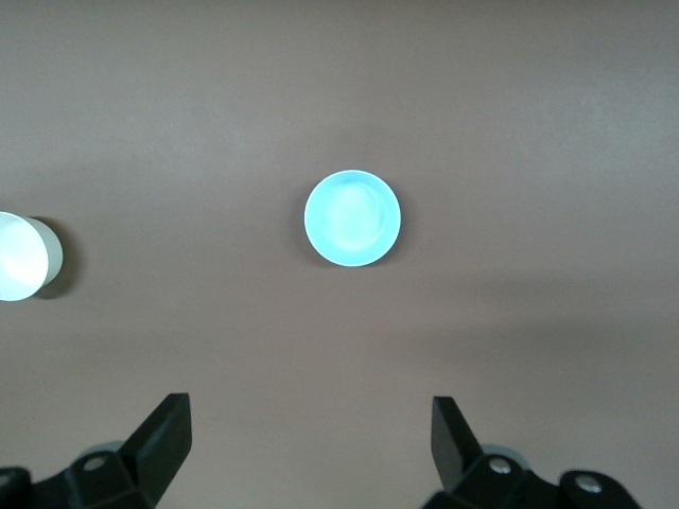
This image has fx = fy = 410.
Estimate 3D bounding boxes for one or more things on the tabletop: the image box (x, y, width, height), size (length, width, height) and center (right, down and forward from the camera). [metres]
light blue bowl: [304, 170, 97, 97], [0.122, 0.120, 0.023], [0.017, -0.048, 0.545] m

